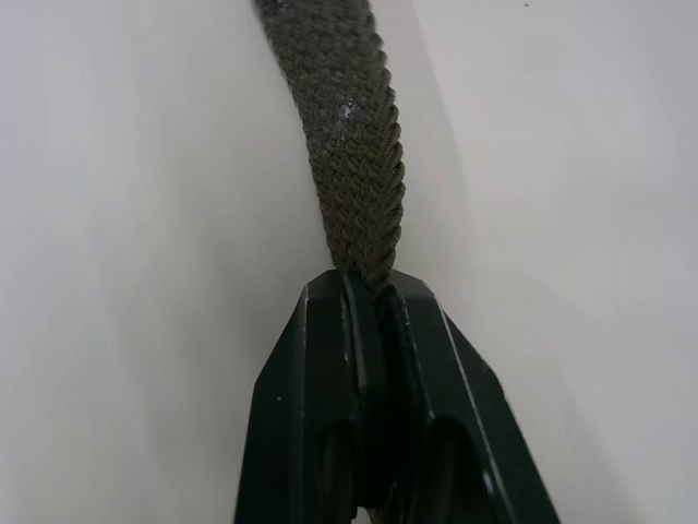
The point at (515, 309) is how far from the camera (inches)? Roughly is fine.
Roughly 4 inches.
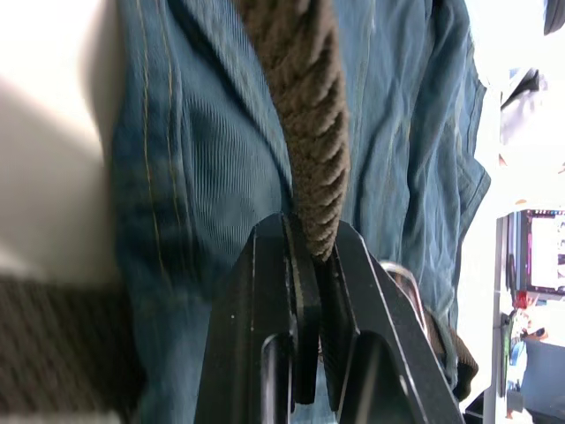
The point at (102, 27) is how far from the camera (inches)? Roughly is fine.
Roughly 4 inches.
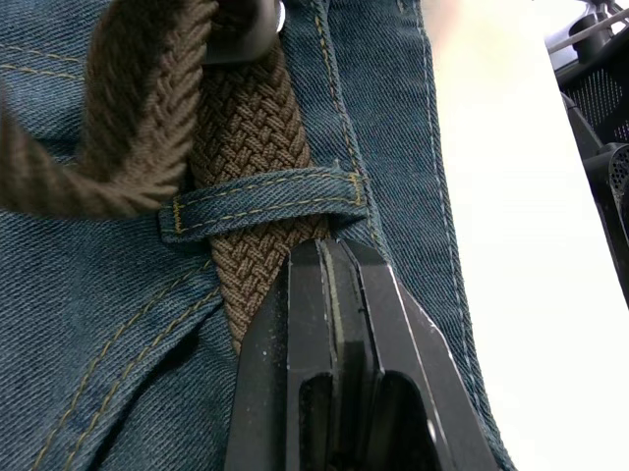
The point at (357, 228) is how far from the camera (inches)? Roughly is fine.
Roughly 4 inches.
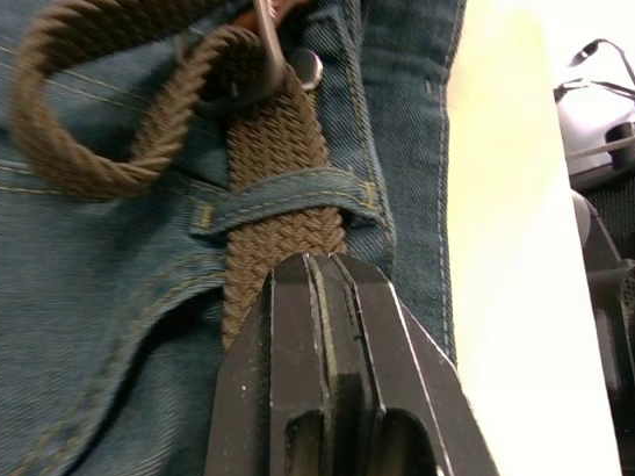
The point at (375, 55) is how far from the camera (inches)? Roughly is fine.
Roughly 7 inches.
